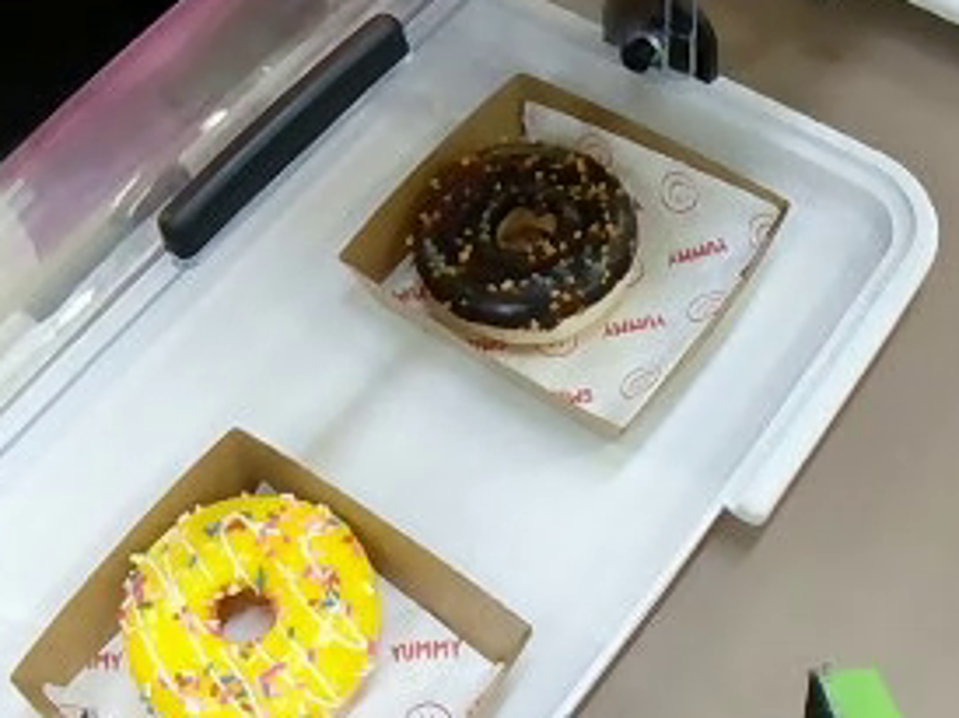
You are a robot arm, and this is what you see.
After the chocolate donut located at (530, 229) and the yellow donut located at (250, 695) trade places, the chocolate donut located at (530, 229) ends up on which side of where it started in the image, right or left? left
With columns numbered from the left edge, is the column shift that would bring the white display tray located at (264, 337) to the centre negative or positive? positive
If the chocolate donut located at (530, 229) were nudged slightly to the left from the camera's view, would the chocolate donut located at (530, 229) and the yellow donut located at (250, 695) end up further apart or closer together? closer together
